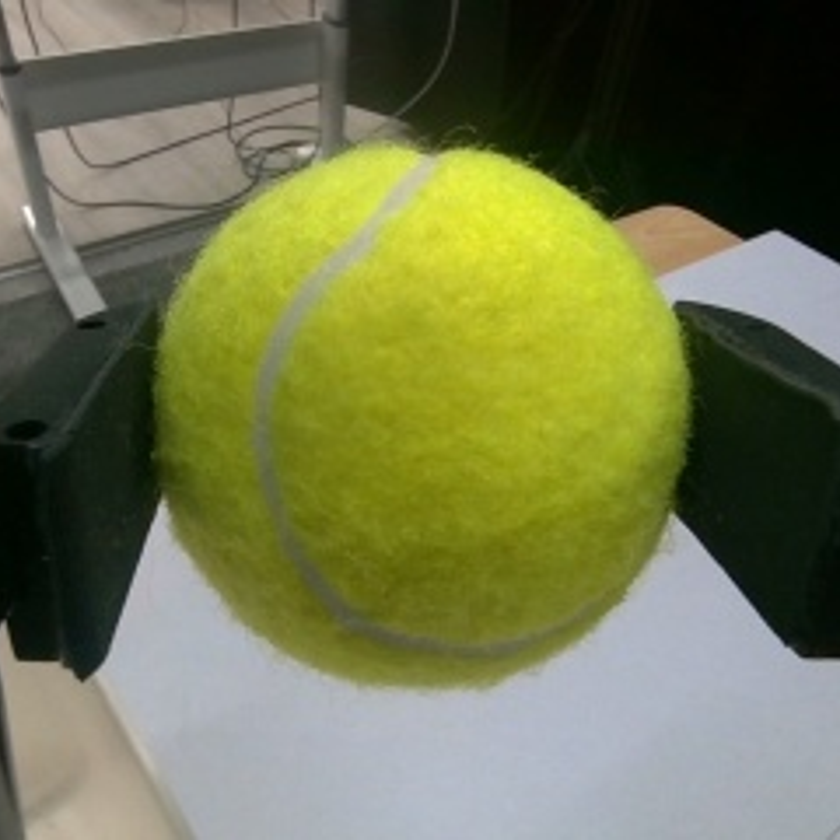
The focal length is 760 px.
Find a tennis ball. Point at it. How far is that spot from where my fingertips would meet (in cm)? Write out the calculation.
Where the fingertips would meet: pixel (396, 387), depth ≈ 10.8 cm
Tennis ball: pixel (421, 386), depth ≈ 8.4 cm
Forward = object depth - fingertip depth = 8.4 - 10.8 = -2.4 cm
Right of the fingertips ≈ 0.2 cm
Down from the fingertips ≈ 0.1 cm
Total distance = √(forward² + right² + down²) = √((-2.4)² + 0.2² + 0.1²) = 2.4 cm
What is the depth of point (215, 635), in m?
0.326
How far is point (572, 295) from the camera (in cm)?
8.8
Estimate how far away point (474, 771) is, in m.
0.292
